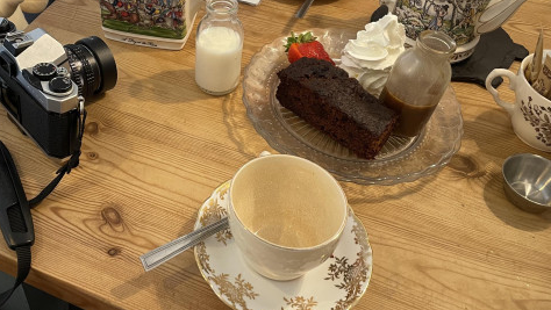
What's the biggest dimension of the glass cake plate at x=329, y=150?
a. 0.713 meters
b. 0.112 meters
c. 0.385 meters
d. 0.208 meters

d

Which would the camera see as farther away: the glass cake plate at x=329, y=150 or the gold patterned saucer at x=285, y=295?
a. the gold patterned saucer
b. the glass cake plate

b

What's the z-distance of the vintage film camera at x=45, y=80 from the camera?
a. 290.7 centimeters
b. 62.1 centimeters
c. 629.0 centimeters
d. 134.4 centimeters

b

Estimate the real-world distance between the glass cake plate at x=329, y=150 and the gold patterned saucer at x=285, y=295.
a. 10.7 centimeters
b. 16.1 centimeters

b

